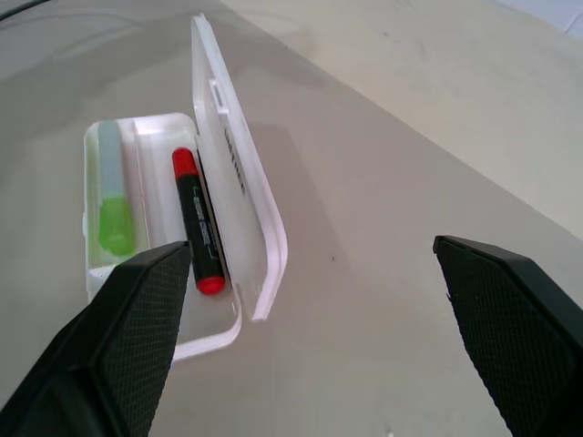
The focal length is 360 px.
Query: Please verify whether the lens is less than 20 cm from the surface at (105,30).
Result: No.
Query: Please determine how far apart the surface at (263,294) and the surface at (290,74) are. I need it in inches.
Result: Roughly 12.0 in.
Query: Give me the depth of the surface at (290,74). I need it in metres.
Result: Roughly 0.398 m.
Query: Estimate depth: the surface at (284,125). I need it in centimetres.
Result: Roughly 34.7 cm.
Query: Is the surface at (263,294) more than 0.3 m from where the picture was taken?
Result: No.
